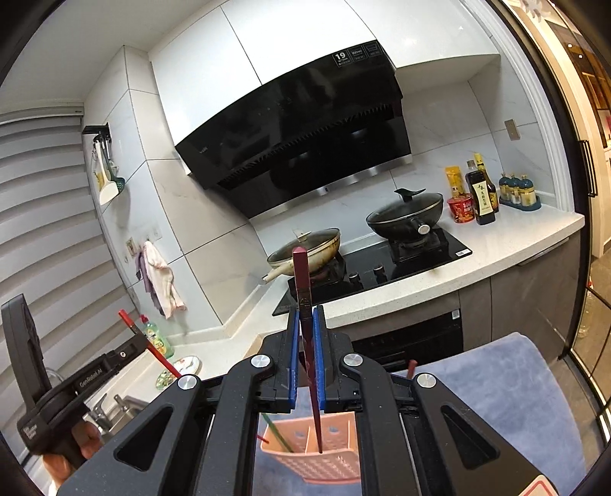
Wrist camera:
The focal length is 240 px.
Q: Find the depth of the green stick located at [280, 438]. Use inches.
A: 11.4 in or so.
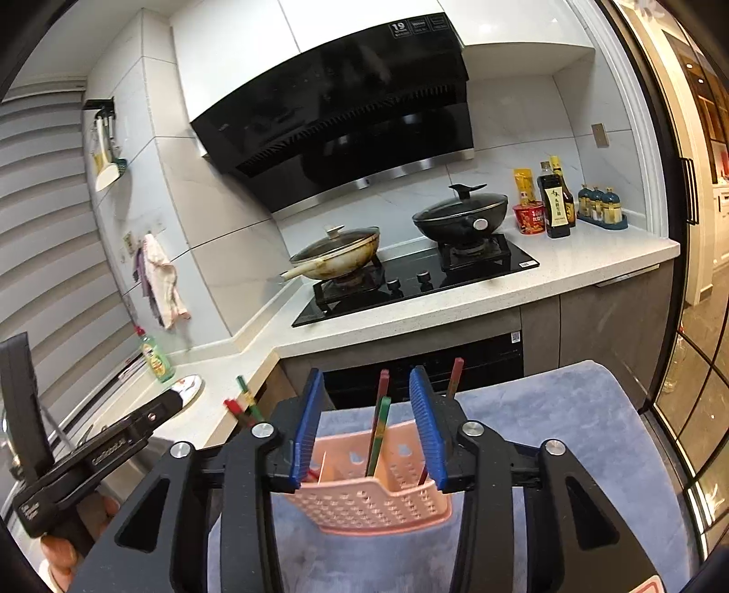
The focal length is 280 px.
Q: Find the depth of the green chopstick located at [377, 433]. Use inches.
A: 10.7 in or so.
